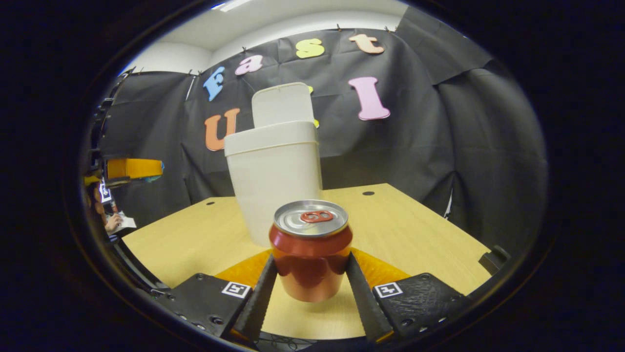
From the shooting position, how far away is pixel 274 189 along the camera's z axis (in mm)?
294

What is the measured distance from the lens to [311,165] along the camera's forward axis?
288mm

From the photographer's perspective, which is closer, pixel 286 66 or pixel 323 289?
pixel 323 289

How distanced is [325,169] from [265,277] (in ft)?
2.385

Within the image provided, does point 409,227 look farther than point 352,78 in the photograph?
No

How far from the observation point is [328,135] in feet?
2.474

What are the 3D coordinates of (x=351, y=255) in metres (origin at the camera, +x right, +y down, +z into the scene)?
(0.033, 0.073, 0.119)

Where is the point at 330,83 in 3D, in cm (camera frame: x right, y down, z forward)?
(9.1, -61.4, 70.3)

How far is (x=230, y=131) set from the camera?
0.854 m

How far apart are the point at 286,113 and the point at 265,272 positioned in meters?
0.466

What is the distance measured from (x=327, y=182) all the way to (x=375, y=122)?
16.84 inches

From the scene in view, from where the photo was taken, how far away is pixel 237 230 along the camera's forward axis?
429 mm

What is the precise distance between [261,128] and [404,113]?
2.450ft

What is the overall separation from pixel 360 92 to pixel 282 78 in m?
0.480

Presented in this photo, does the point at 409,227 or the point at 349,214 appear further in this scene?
the point at 349,214

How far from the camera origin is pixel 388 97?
2.075ft

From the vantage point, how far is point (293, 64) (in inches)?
27.99

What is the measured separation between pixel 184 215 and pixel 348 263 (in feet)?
2.770

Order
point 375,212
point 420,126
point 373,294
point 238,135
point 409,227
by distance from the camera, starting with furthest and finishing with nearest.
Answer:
point 420,126
point 375,212
point 409,227
point 238,135
point 373,294

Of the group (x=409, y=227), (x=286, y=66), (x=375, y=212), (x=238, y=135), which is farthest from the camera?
(x=286, y=66)

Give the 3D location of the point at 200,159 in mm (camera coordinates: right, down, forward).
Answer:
(-811, -180, 892)

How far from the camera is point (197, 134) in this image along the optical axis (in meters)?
0.867

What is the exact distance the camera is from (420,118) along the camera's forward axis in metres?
0.622
